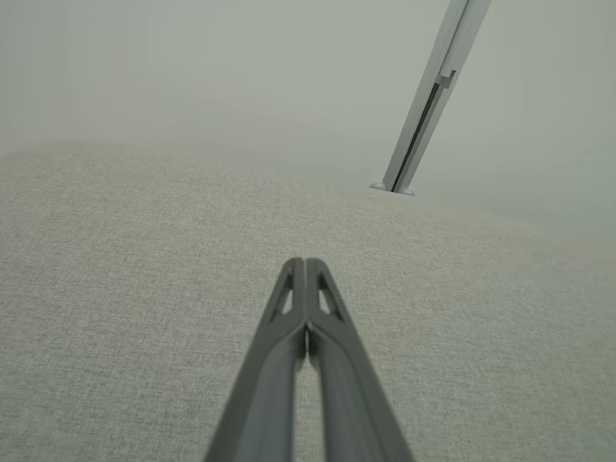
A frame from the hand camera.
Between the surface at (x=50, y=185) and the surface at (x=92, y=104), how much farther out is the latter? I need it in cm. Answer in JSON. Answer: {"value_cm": 40.5}
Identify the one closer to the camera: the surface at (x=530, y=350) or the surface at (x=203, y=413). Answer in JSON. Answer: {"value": "surface at (x=203, y=413)"}
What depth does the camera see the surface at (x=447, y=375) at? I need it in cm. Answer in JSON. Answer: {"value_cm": 23.1}
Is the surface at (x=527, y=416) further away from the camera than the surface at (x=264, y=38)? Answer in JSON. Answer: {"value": false}
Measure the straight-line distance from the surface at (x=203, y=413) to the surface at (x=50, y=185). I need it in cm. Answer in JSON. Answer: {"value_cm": 28.5}
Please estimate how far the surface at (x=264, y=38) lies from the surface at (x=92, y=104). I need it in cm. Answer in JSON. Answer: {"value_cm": 39.4}
